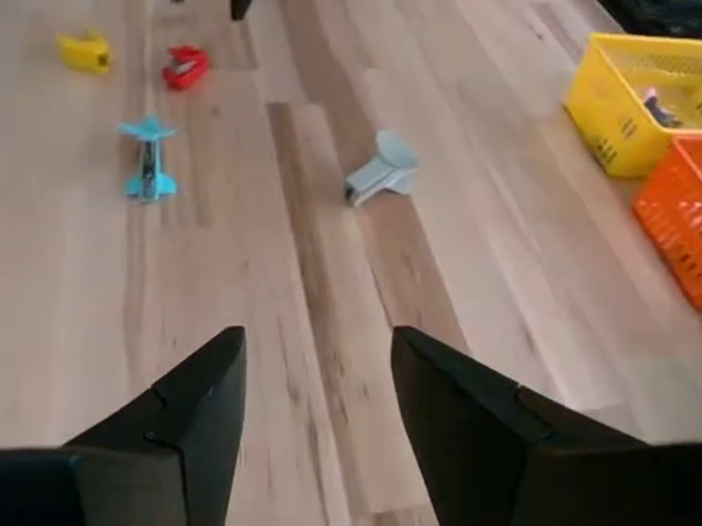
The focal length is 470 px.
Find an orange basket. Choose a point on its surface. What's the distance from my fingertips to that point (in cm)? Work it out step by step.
Where the fingertips would meet: at (328, 343), depth: about 10.9 cm
Orange basket: at (686, 205), depth: about 30.1 cm
Ahead = object depth - fingertip depth = 30.1 - 10.9 = 19.2 cm
Right of the fingertips: about 25.0 cm
Down from the fingertips: about -5.5 cm
Straight-line distance = sqrt(ahead^2 + right^2 + down^2) = sqrt(19.2^2 + 25.0^2 + (-5.5)^2) = 32.0 cm
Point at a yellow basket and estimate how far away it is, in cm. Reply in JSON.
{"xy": [631, 65], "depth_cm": 39.4}
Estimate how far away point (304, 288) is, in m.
0.274
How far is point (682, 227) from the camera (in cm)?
30.7
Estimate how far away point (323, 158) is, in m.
0.334
